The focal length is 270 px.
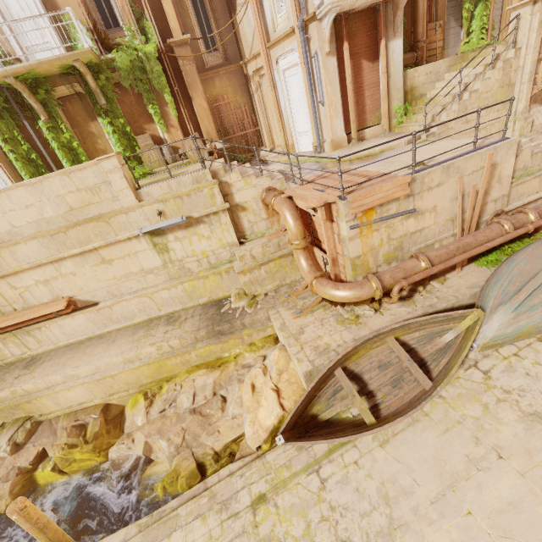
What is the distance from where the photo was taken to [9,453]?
872 centimetres

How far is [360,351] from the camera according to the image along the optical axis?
22.9 ft

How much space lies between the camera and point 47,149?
11922mm

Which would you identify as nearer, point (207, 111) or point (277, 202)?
point (277, 202)

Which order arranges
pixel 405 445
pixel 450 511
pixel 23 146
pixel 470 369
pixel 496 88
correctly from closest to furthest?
pixel 450 511 < pixel 405 445 < pixel 470 369 < pixel 496 88 < pixel 23 146

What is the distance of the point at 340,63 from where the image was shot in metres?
10.6

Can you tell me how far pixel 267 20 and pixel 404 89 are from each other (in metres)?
6.54

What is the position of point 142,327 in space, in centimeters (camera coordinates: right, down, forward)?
(-485, 213, 1023)

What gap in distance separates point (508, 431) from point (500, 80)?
1170cm

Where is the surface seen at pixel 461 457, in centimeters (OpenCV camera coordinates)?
(371, 363, 527)

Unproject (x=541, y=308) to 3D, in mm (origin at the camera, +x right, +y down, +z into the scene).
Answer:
(5991, 834, 6000)

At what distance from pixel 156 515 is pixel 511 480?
807cm

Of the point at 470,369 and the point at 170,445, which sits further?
the point at 170,445

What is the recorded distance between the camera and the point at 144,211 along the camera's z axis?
892 cm

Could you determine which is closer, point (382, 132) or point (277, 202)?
point (277, 202)

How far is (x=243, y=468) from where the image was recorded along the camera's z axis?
22.2 ft

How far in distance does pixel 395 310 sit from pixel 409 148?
568cm

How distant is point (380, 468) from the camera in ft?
18.5

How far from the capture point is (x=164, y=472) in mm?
8227

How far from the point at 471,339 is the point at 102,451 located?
11.5m

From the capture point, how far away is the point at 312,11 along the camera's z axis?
955 cm

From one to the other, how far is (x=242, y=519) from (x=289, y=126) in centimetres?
1473

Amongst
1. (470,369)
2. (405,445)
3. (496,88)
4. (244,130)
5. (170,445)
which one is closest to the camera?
(405,445)
